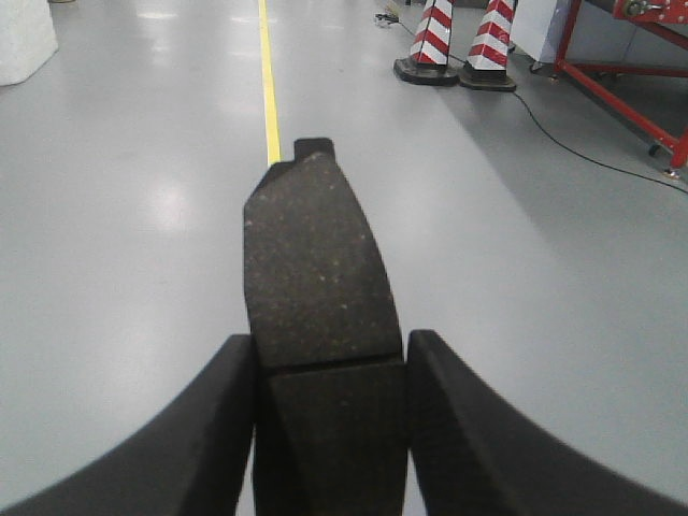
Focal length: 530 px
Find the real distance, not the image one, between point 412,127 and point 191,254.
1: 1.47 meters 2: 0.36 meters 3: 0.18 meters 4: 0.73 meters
1
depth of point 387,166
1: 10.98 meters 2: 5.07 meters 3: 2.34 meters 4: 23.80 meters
3
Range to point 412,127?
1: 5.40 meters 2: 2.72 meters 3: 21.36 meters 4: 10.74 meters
2
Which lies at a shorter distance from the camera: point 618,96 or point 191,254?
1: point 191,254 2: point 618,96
1
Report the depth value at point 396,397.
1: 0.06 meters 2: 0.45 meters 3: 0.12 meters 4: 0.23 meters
3
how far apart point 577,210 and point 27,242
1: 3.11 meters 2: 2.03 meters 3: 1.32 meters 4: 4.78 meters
2
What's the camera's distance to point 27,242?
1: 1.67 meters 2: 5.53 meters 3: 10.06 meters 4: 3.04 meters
1
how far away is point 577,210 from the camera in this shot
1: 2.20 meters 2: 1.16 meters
1
